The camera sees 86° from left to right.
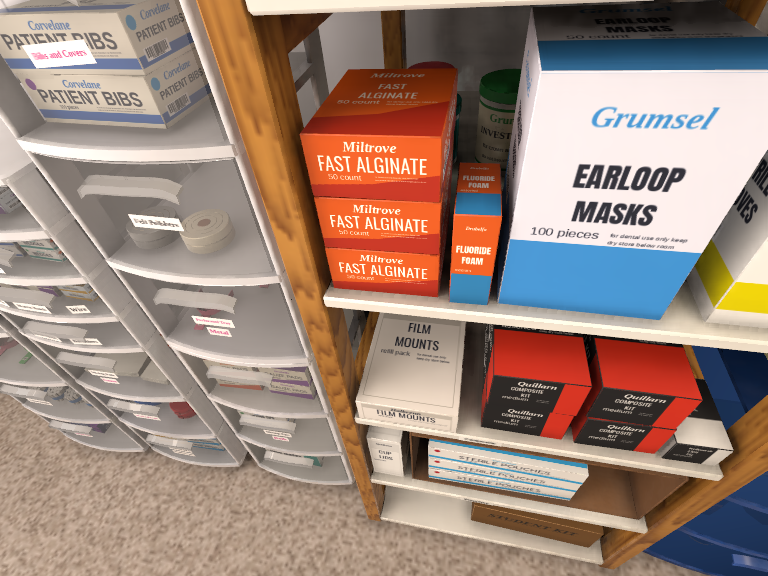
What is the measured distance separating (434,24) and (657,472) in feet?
3.188

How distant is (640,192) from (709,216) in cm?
6.3

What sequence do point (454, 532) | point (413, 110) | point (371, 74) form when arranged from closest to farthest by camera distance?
1. point (413, 110)
2. point (371, 74)
3. point (454, 532)

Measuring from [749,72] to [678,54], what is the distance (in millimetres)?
48

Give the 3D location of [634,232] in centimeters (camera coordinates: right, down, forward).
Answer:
(22.7, -5.0, 37.2)

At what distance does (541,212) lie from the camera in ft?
1.237

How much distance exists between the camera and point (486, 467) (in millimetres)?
831

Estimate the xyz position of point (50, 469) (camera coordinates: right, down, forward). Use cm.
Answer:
(-111.1, 60.5, 136.4)

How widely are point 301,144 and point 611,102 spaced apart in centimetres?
26.9

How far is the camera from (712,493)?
0.664 metres

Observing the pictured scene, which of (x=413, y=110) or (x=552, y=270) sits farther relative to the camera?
(x=552, y=270)

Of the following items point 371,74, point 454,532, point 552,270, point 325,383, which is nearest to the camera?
point 552,270

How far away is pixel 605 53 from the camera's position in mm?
312

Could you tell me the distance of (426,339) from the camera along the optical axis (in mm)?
761

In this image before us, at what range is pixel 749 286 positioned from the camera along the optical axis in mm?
391

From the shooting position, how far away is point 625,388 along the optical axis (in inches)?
21.52

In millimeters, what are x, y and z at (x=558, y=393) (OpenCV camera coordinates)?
(246, 149, 577)

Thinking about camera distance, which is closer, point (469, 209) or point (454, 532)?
point (469, 209)

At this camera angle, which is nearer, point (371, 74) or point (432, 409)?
point (371, 74)

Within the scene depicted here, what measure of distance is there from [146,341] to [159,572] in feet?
2.442

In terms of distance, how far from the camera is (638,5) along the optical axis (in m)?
0.398

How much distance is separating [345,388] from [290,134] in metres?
0.416

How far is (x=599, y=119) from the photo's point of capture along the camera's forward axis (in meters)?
0.310
